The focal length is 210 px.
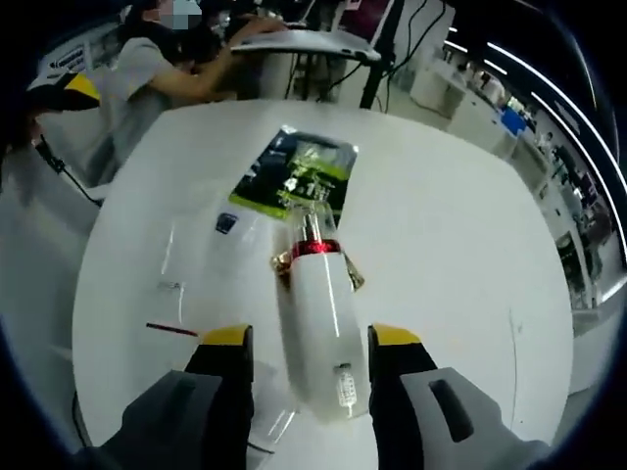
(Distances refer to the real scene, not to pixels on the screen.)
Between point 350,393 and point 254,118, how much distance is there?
1.229 ft

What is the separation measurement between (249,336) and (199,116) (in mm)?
380

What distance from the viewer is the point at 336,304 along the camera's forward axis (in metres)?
0.132

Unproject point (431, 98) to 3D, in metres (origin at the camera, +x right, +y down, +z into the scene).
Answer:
(1.817, -2.059, 2.195)

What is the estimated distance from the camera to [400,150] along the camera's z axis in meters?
0.313

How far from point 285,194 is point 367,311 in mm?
145

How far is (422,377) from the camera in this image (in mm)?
53

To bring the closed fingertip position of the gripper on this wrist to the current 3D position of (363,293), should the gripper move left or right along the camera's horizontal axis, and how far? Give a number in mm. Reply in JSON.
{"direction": "right", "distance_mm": 38}

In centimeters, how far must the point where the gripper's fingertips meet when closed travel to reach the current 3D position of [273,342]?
5.3

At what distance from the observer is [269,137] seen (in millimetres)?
275

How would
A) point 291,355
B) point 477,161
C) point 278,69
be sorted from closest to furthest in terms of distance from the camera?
1. point 291,355
2. point 477,161
3. point 278,69

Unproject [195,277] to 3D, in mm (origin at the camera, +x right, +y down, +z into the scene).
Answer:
(-102, 37, 162)

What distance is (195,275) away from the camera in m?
0.163

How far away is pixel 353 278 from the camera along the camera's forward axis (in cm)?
18.3

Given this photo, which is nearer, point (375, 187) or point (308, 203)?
point (308, 203)

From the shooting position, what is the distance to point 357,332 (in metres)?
0.126

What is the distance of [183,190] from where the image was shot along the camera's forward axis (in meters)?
0.207

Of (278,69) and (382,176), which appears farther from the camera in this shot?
(278,69)

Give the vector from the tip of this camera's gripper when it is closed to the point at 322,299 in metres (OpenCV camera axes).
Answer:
(-0.003, -0.014, 0.005)

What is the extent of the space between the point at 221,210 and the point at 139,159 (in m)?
0.200

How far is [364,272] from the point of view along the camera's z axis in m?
0.189

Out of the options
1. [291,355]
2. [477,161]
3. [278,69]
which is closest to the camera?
[291,355]

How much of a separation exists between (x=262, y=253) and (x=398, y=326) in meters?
0.143

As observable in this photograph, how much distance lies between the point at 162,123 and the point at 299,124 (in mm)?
270

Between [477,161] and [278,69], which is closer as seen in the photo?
[477,161]

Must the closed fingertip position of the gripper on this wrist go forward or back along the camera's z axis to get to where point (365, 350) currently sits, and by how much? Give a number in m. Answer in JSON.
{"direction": "forward", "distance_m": 0.025}

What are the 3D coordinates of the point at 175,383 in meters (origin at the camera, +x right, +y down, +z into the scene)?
(-0.045, 0.050, 0.046)
